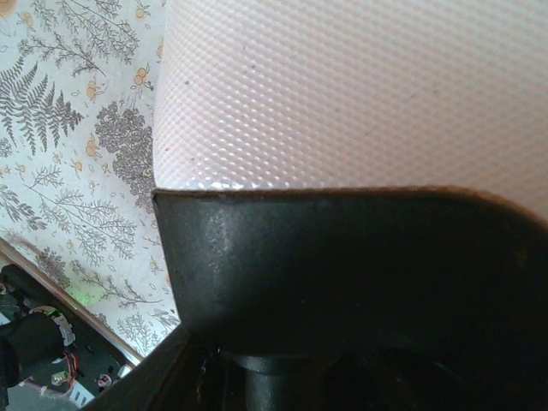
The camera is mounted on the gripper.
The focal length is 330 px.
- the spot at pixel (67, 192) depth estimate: 36.2cm.
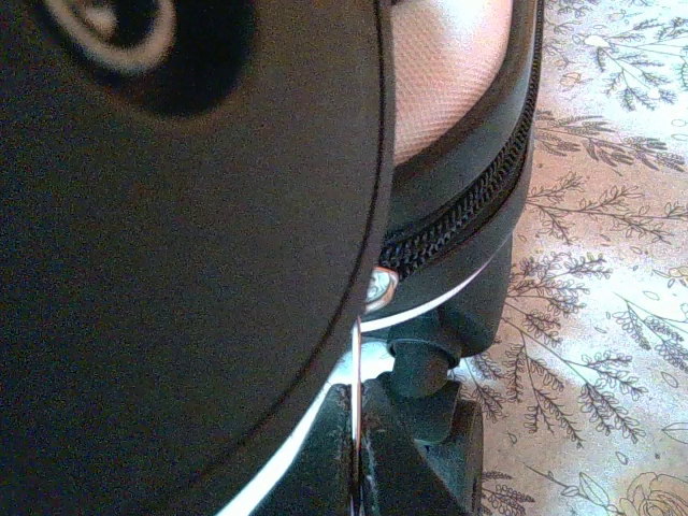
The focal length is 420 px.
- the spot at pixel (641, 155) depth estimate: 21.9cm.
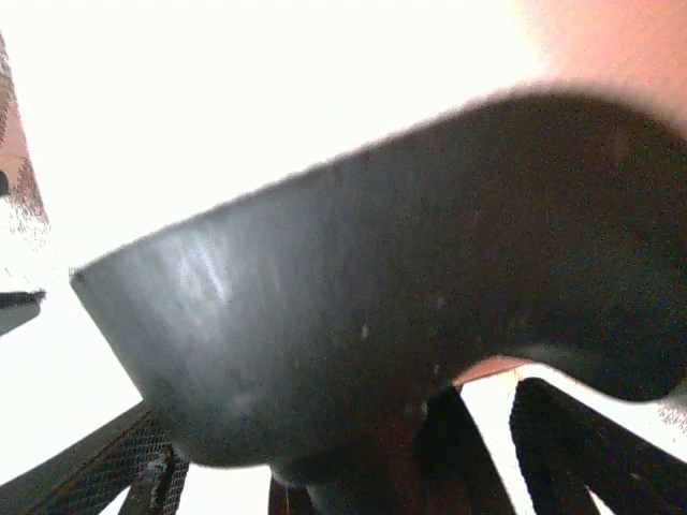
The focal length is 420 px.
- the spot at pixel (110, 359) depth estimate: 25.4cm.
